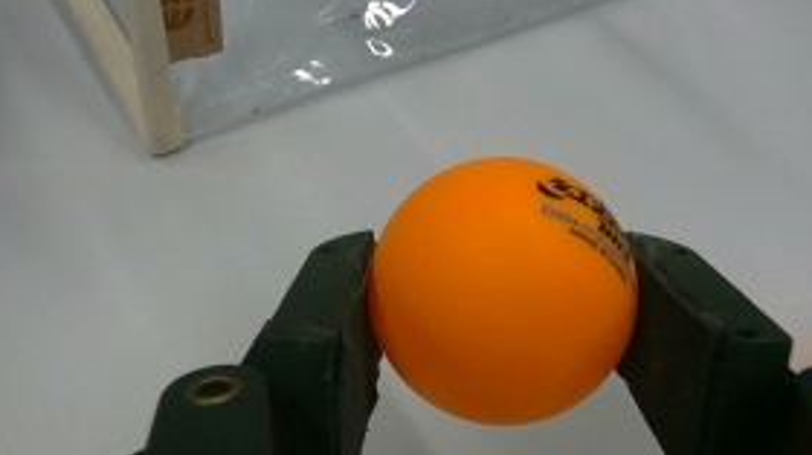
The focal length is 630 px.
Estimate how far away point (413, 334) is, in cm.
7.3
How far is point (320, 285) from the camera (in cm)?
7.9
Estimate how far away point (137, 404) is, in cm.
14.9
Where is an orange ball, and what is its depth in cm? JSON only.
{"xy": [503, 294], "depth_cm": 6.6}
